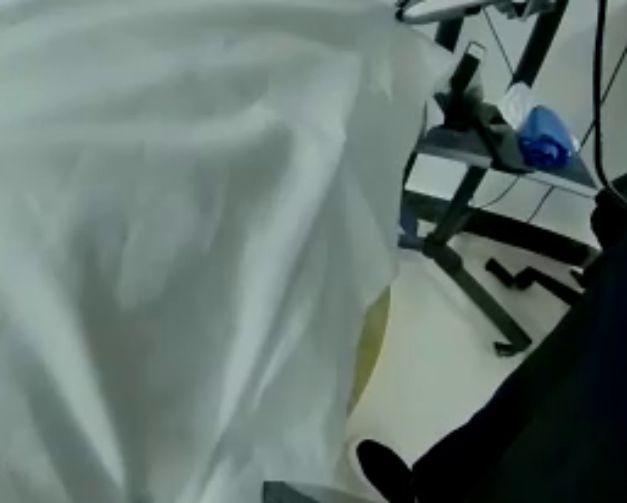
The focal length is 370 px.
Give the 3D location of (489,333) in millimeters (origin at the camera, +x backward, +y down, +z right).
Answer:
(-1199, 249, 584)

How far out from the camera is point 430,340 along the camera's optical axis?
1.15 meters

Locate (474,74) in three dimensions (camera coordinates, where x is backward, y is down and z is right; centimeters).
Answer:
(-72.6, -35.0, 32.8)

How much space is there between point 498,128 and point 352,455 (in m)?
0.81

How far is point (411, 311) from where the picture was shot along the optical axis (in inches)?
47.14

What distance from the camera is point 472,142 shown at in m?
0.73

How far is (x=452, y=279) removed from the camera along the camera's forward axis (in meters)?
1.23

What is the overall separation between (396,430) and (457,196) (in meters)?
0.68

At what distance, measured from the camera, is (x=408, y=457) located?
0.92m

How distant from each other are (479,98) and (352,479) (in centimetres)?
89.9

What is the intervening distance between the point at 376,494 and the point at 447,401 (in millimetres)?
362

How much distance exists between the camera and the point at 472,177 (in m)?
1.04

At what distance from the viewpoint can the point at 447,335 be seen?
116.7cm

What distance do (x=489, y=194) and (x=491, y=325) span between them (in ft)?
1.55

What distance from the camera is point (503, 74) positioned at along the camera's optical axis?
890mm

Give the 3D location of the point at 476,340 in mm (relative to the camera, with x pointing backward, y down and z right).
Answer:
(-1175, 268, 533)

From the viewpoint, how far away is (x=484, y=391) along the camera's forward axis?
107.5 centimetres
